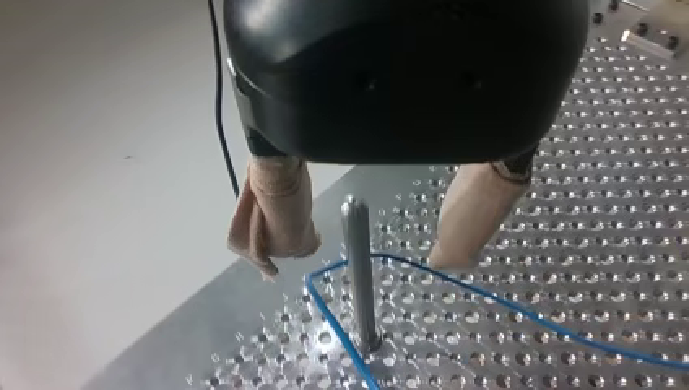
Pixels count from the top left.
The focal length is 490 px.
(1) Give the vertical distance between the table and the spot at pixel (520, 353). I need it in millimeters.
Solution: 0 mm
